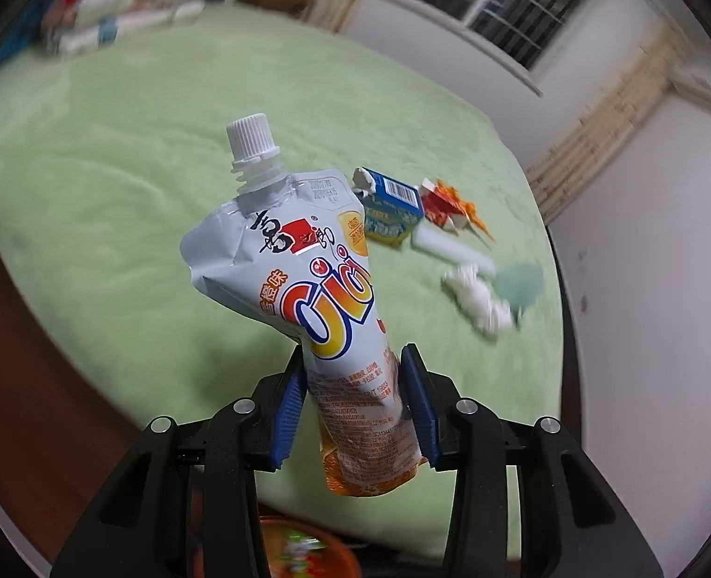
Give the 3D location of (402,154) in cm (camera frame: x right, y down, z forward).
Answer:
(8.3, -23.5, 45.7)

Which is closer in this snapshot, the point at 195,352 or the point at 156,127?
the point at 195,352

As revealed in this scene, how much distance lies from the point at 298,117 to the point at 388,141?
0.168m

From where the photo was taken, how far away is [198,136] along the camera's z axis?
27.7 centimetres

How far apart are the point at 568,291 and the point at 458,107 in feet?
4.497

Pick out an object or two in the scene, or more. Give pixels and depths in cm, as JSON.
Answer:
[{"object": "white-and-orange spouted drink pouch", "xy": [309, 280], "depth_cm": 9.2}, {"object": "green-blanketed bed", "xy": [122, 215], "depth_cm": 18.6}]

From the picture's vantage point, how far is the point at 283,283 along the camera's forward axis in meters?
0.091

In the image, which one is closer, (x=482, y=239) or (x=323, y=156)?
(x=323, y=156)

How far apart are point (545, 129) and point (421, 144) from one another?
1957 mm

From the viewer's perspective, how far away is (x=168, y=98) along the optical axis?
30.1 cm

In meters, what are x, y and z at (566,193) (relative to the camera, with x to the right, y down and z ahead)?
(1.671, -0.750, 1.717)

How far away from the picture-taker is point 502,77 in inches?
58.46

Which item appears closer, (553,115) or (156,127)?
(156,127)

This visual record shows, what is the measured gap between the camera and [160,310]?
0.170m

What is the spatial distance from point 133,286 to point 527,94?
2456 millimetres

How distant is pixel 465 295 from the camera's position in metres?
0.283

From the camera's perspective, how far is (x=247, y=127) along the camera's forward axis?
8.3cm

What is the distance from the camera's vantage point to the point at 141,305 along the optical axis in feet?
0.541
